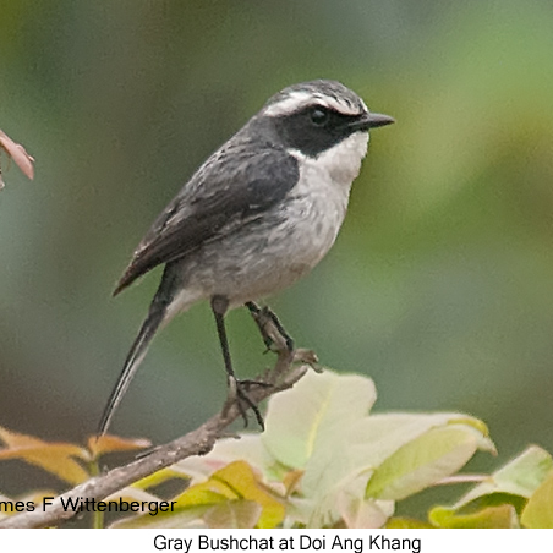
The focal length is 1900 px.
[request] What is the direct line distance between the gray bushchat at doi ang khang seen at (x=253, y=215) and the spot at pixel (x=350, y=15)?
[reply] about 12.0 cm
[request] Less than 34 cm from the camera: is that where the gray bushchat at doi ang khang seen at (x=253, y=215) is?
[reply] no
[request] what depth is the spot at pixel (x=299, y=33) at
[reply] about 68.1 cm
[request] Tell me the distance between the spot at pixel (x=284, y=195) and the spot at pixel (x=299, y=33).
[reply] about 10.5 cm
[request] is the spot at pixel (x=350, y=15) further away than 36 cm from cam
[reply] yes
[request] Give the depth of the spot at pixel (x=163, y=103) relative to the camera.
[reply] about 66.6 cm
